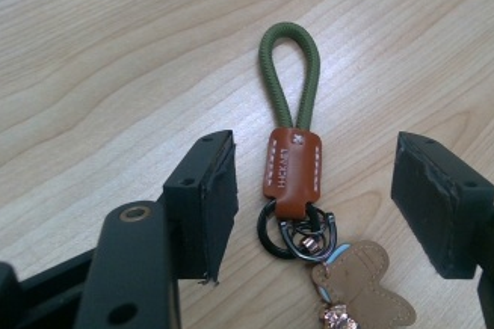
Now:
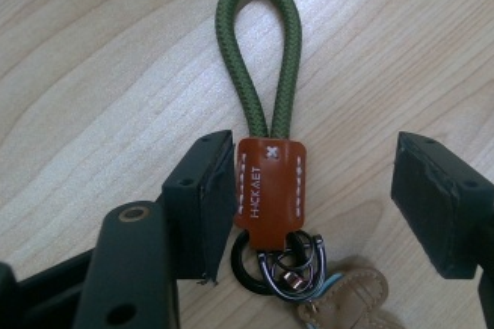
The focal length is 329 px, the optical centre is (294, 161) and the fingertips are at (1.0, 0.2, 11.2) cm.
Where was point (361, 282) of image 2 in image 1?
[366, 253]
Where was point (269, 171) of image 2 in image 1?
[295, 153]
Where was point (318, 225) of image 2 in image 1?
[329, 206]
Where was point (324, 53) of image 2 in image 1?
[334, 81]
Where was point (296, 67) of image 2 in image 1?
[316, 85]
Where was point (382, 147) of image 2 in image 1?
[380, 151]
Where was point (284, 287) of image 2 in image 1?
[303, 251]
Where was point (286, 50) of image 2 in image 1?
[308, 74]
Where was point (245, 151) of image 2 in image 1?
[276, 138]
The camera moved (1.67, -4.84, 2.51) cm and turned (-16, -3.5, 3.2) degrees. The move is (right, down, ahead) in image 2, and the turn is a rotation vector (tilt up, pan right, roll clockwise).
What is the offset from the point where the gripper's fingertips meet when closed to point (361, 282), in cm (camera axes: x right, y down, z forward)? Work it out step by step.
Same point in image 1: (366, 253)
Lens distortion: small
Corrected for the turn = (366, 253) rotated by (16, 3.5, -3.2) degrees = (387, 155)
Shift in y = 155 - 282 = -127 px
Pixels from centre = 155 - 161 = -6 px
Depth = (focal length * move down - pixels from centre * move ahead) / shift = (329 * (-4.84) - (-6) * 2.51) / (-127) = (-1592.36 - (-15.06)) / (-127) = -1577.3 / (-127) = 12.4 cm
Right of the camera = (x - centre x) * depth / focal length = (361 - 294) * 12.4 / 329 = 2.5 cm
Down from the camera = (y - centre y) * depth / focal length = (282 - 161) * 12.4 / 329 = 4.6 cm
From the fingertips = (right, down, depth) - fingertips = (2.5, 4.6, 12.4) - (1.0, 0.2, 11.2) = (1.5, 4.4, 1.2) cm
Is that point where the fingertips would close? no
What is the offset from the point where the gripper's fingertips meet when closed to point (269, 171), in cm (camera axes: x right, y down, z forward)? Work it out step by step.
Same point in image 1: (295, 153)
Lens distortion: small
Corrected for the turn = (295, 153) rotated by (16, 3.5, -3.2) degrees = (313, 57)
Shift in y = 57 - 171 = -114 px
Pixels from centre = 57 - 161 = -104 px
Depth = (focal length * move down - pixels from centre * move ahead) / shift = (329 * (-4.84) - (-104) * 2.51) / (-114) = (-1592.36 - (-261.04)) / (-114) = -1331.32 / (-114) = 11.7 cm
Right of the camera = (x - centre x) * depth / focal length = (269 - 294) * 11.7 / 329 = -0.9 cm
Down from the camera = (y - centre y) * depth / focal length = (171 - 161) * 11.7 / 329 = 0.4 cm
From the fingertips = (right, down, depth) - fingertips = (-0.9, 0.4, 11.7) - (1.0, 0.2, 11.2) = (-1.9, 0.2, 0.5) cm
Is that point where the fingertips would close? yes
